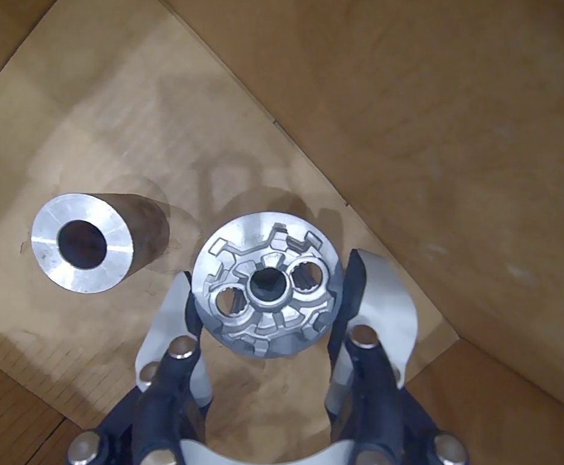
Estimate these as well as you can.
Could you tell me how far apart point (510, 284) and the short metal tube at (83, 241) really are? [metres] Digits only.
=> 0.152
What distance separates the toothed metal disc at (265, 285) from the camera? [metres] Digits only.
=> 0.110
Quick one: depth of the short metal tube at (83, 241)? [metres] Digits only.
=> 0.116
